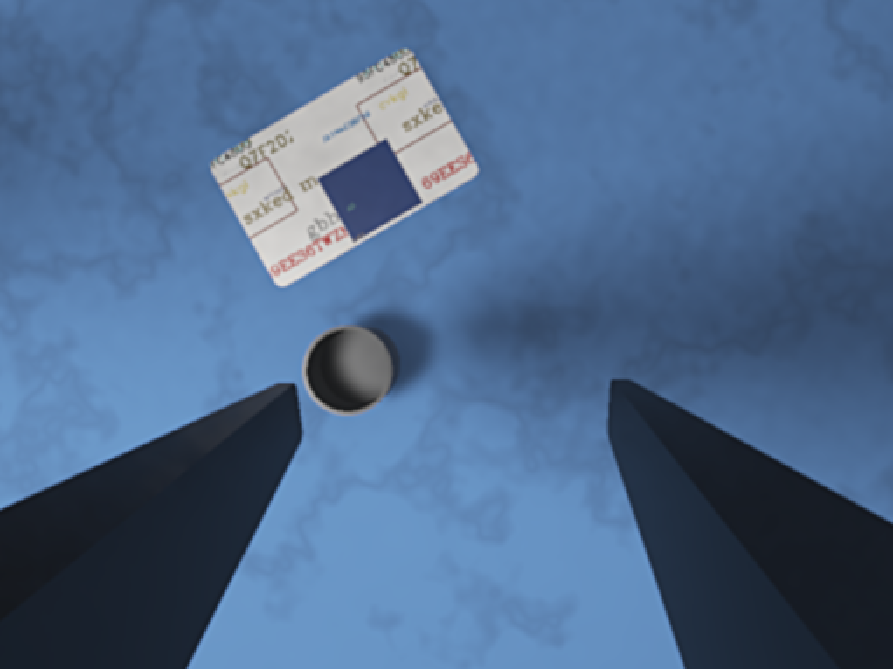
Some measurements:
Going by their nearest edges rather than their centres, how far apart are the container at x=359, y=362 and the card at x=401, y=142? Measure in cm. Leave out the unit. 2.4
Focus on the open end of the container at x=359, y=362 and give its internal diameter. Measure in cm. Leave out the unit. 2.8
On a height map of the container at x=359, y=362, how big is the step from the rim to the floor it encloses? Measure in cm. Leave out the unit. 1.3
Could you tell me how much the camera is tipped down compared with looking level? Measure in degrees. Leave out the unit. 83
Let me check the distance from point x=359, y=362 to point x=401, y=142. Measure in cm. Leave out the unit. 8.2
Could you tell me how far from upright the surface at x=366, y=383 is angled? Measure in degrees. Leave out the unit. 90
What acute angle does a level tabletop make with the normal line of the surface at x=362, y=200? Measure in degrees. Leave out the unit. 90
